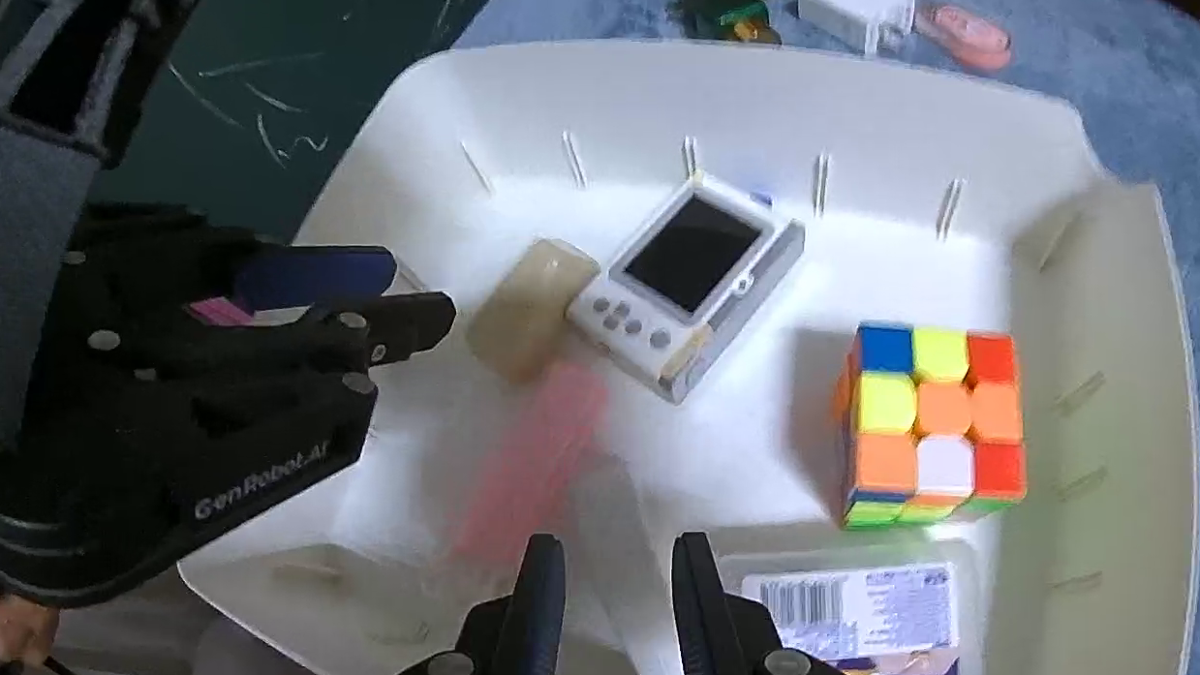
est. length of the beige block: 58 millimetres
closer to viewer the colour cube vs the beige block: the colour cube
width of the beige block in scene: 33 millimetres
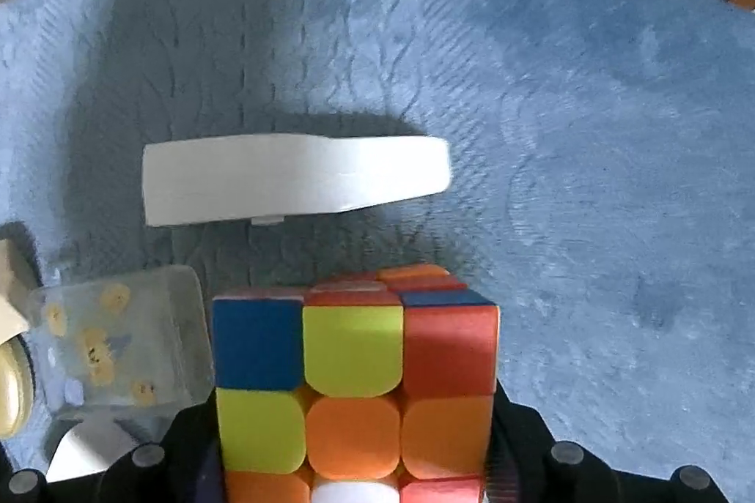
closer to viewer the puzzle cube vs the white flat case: the puzzle cube
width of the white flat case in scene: 19 millimetres
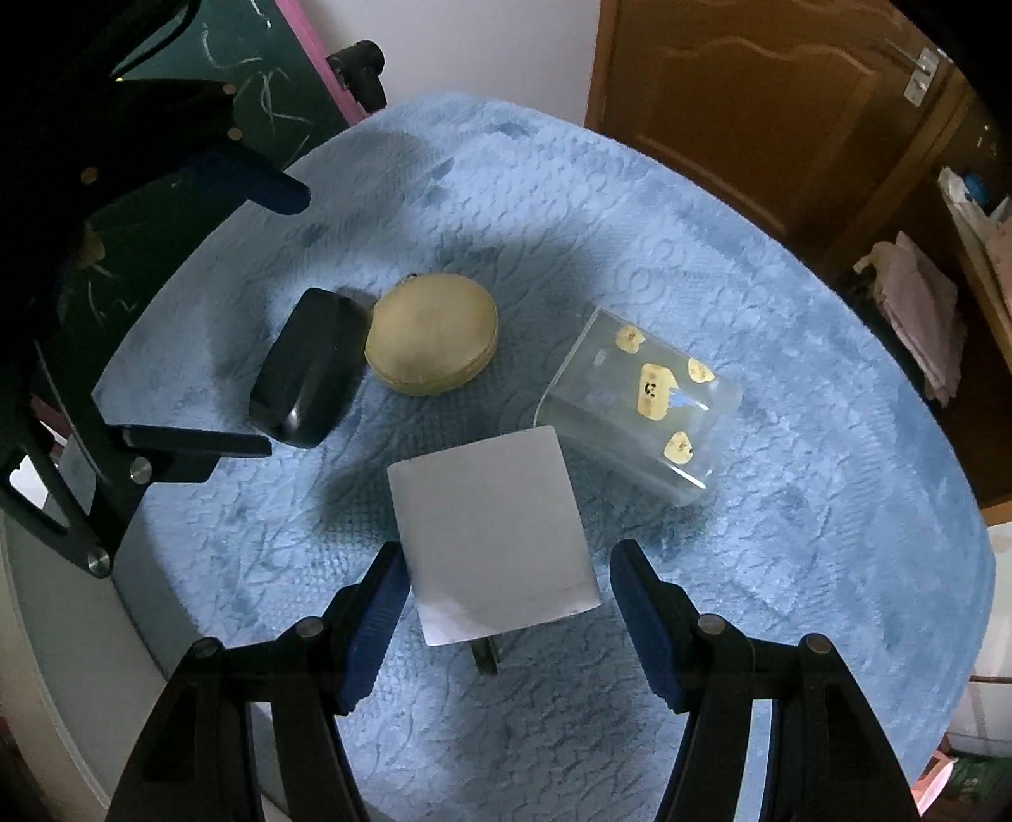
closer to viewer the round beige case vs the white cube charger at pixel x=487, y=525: the white cube charger
